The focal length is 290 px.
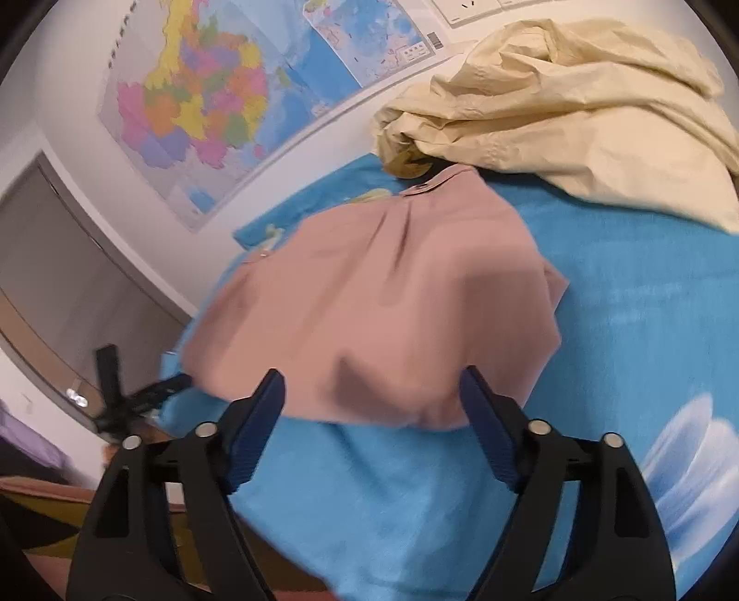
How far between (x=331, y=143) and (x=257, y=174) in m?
0.213

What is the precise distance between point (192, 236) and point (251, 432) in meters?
1.010

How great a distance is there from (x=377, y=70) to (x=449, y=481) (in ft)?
1.591

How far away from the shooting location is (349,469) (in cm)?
16.9

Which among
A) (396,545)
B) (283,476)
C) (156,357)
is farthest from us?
(156,357)

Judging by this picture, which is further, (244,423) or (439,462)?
(439,462)

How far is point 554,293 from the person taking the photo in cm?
15.2

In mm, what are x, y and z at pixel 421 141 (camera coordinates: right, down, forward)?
(57, -176, 276)

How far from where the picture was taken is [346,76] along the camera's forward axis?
0.342 meters

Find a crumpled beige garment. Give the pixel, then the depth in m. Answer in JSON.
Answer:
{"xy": [577, 106], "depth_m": 0.124}

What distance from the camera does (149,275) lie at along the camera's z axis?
1231 mm

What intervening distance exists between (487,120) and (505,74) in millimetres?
58

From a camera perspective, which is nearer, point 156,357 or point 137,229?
point 137,229

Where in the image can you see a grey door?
[56, 278]

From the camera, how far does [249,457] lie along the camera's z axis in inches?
2.81

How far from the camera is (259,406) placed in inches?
3.31

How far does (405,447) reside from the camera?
0.163 meters

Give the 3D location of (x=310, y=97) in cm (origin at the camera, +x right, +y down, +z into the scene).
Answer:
(-9.9, -34.4, 38.5)

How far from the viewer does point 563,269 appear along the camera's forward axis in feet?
0.549
